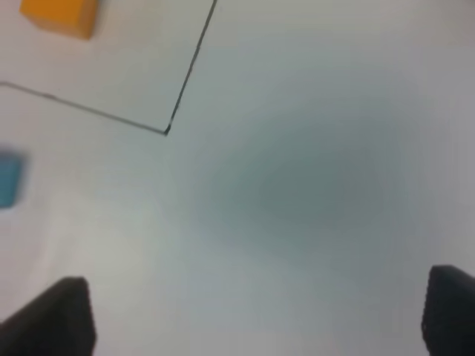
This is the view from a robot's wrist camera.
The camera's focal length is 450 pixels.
end-effector offset to the orange block (mm; use signs: + is right and down and forward): -125, -58, 255
